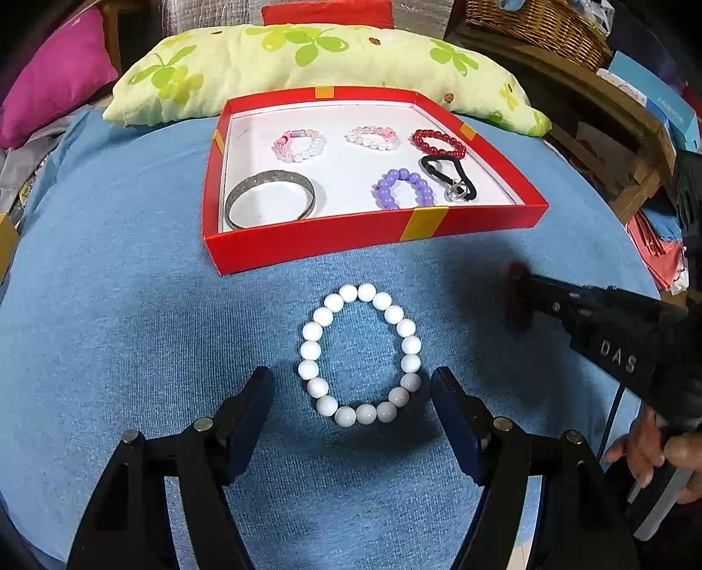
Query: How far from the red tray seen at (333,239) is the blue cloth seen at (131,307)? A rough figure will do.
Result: The distance is about 13 centimetres.
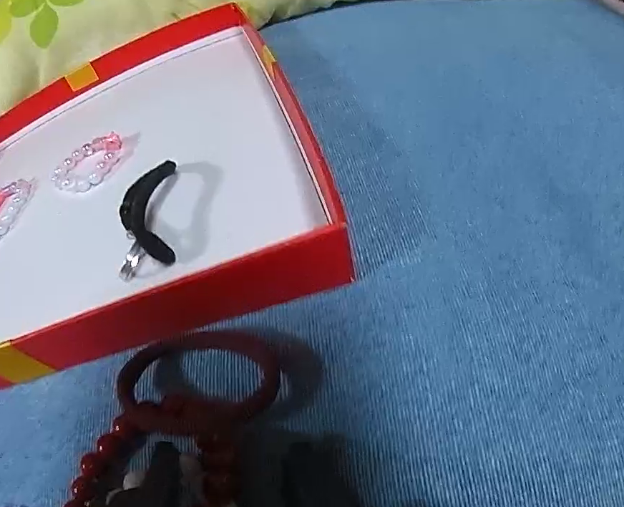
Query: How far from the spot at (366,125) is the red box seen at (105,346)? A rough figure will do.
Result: The distance is about 16 centimetres.
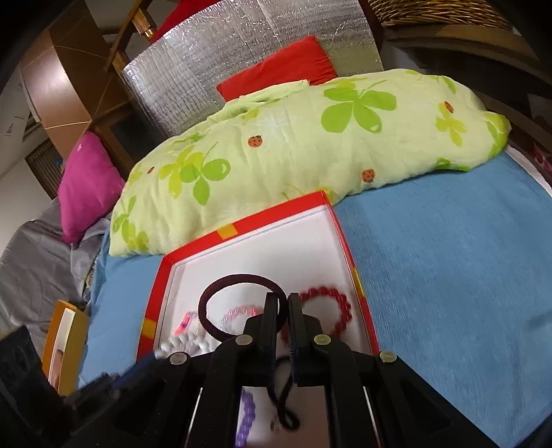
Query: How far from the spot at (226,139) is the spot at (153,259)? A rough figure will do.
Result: The distance is about 29 centimetres.
